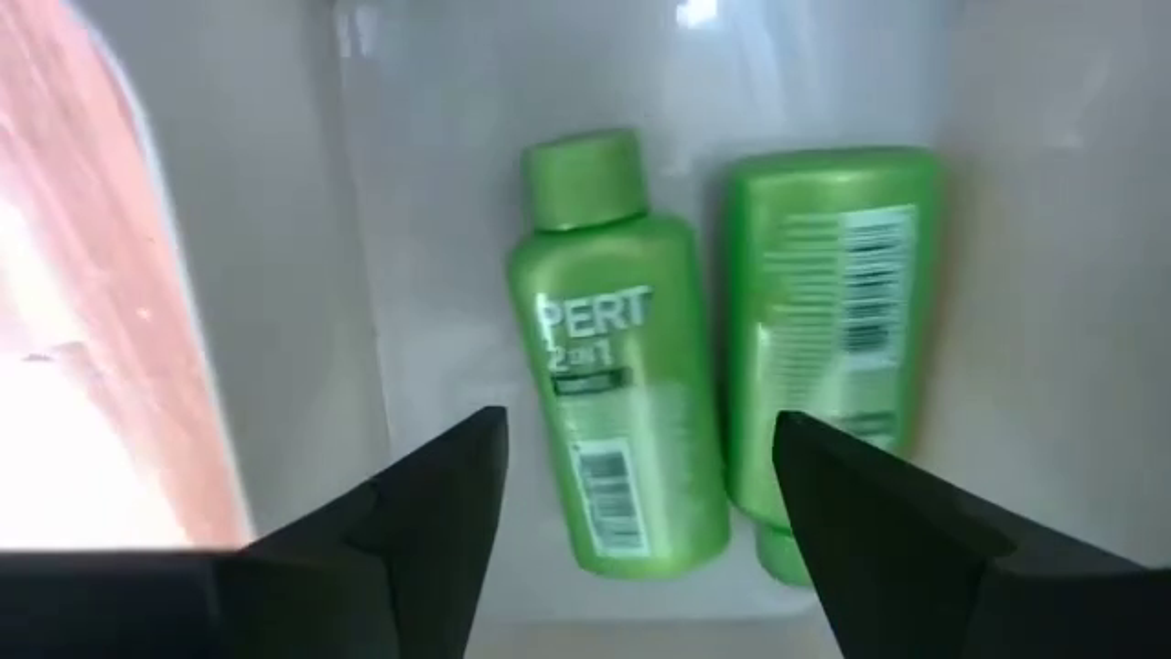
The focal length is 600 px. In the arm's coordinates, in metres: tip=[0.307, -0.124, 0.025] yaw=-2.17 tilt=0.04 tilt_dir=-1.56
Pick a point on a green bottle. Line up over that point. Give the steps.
Green bottle: pixel (604, 273)
Going straight down, the gripper lands at: (640, 410)
Gap right in the image ≈ -0.008 m
Gap up in the image ≈ 0.027 m
Image right, in the arm's axes = (cos(yaw), sin(yaw)) = (cos(-2.17), sin(-2.17)) = (-0.564, -0.826)
Image up, in the arm's axes = (-sin(yaw), cos(yaw)) = (0.826, -0.564)
Move = gap right · image right + gap up · image up = -0.008 · (-0.564, -0.826) + 0.027 · (0.826, -0.564) = (0.027, -0.009) m
Goal = tip + move = (0.307, -0.124) + (0.027, -0.009) = (0.334, -0.133) m
Distance to move = √(0.027² + (-0.009)²) = 0.028 m
Lined up already (within 0.02 m)? 0.028 ≥ 0.02, so no
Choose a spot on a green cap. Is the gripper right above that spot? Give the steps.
Green cap: pixel (582, 171)
Going straight down, the gripper lands at: (640, 410)
Gap right in the image ≈ -0.012 m
Gap up in the image ≈ 0.045 m
Image right, in the arm's axes = (cos(yaw), sin(yaw)) = (cos(-2.17), sin(-2.17)) = (-0.564, -0.826)
Image up, in the arm's axes = (-sin(yaw), cos(yaw)) = (0.826, -0.564)
Move = gap right · image right + gap up · image up = -0.012 · (-0.564, -0.826) + 0.045 · (0.826, -0.564) = (0.044, -0.015) m
Goal = tip + move = (0.307, -0.124) + (0.044, -0.015) = (0.351, -0.139) m
Distance to move = √(0.044² + (-0.015)²) = 0.046 m
Lined up (within 0.02 m)? 0.046 ≥ 0.02, so no
